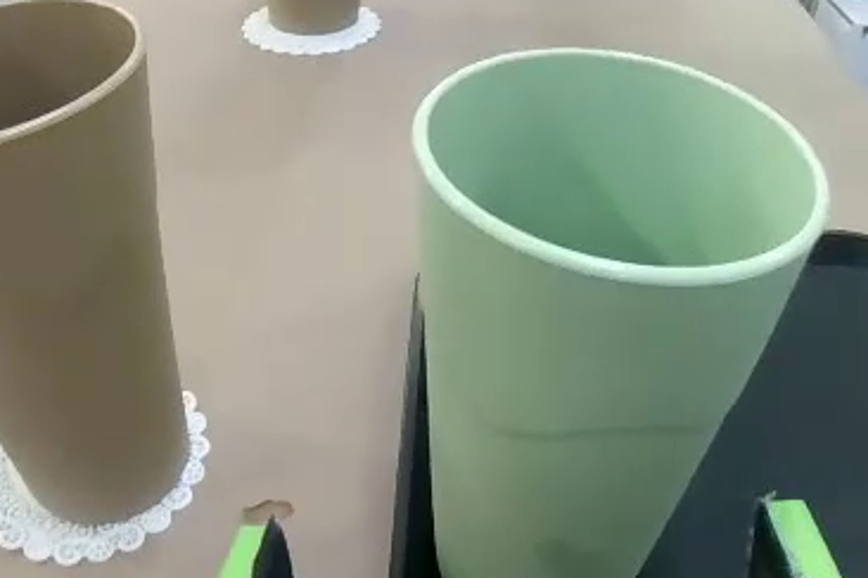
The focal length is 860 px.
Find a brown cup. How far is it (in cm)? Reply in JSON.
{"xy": [55, 294], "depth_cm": 19.7}
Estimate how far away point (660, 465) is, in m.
0.184
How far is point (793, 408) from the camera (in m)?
0.332
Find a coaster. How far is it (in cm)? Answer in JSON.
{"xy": [13, 517], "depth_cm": 26.0}
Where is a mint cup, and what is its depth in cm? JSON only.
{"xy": [624, 216], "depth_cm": 22.7}
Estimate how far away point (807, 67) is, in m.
0.605
